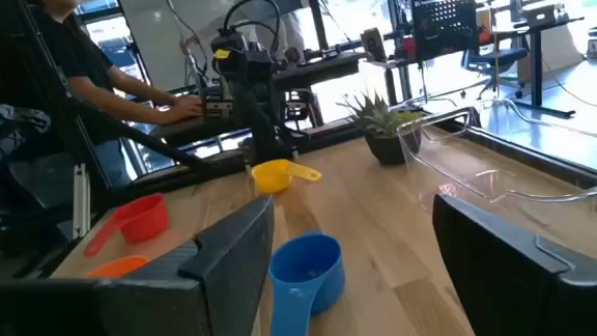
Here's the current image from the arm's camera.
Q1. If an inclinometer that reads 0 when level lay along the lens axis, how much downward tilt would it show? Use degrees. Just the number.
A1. 22

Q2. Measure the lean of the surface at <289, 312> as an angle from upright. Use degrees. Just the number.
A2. 75

